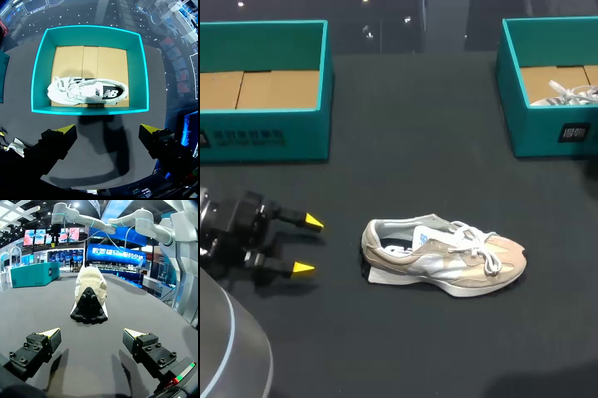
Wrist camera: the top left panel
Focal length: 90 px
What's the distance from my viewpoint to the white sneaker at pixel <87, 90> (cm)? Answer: Around 26.8 cm
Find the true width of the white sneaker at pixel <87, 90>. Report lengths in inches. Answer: Around 3.0 in
